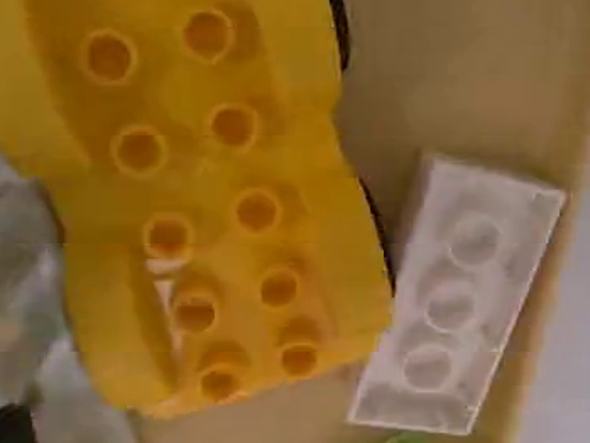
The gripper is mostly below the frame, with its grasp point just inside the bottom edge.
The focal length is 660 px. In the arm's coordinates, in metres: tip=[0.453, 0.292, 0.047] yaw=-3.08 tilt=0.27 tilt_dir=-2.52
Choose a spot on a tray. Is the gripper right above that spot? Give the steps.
Tray: pixel (479, 5)
Going straight down, the gripper lands at: (315, 312)
Offset right in the picture ≈ 0.042 m
Offset up in the picture ≈ 0.058 m
Picture right, in the arm's axes = (cos(yaw), sin(yaw)) = (cos(-3.08), sin(-3.08)) = (-0.998, -0.062)
Picture up, in the arm's axes = (-sin(yaw), cos(yaw)) = (0.062, -0.998)
Move = offset right × picture right + offset up × picture up = 0.042 × (-0.998, -0.062) + 0.058 × (0.062, -0.998) = (-0.038, -0.060) m
Goal = tip + move = (0.453, 0.292) + (-0.038, -0.060) = (0.415, 0.232) m
Distance to move = √((-0.038)² + (-0.060)²) = 0.071 m
Lined up (within 0.02 m)? 0.071 ≥ 0.02, so no
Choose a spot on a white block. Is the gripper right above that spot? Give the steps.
White block: pixel (428, 322)
Going straight down, the gripper lands at: (315, 312)
Offset right in the picture ≈ 0.028 m
Offset up in the picture ≈ -0.012 m
Picture right, in the arm's axes = (cos(yaw), sin(yaw)) = (cos(-3.08), sin(-3.08)) = (-0.998, -0.062)
Picture up, in the arm's axes = (-sin(yaw), cos(yaw)) = (0.062, -0.998)
Move = offset right × picture right + offset up × picture up = 0.028 × (-0.998, -0.062) + (-0.012) × (0.062, -0.998) = (-0.029, 0.010) m
Goal = tip + move = (0.453, 0.292) + (-0.029, 0.010) = (0.424, 0.302) m
Distance to move = √((-0.029)² + 0.010²) = 0.031 m
Lined up (within 0.02 m)? 0.031 ≥ 0.02, so no
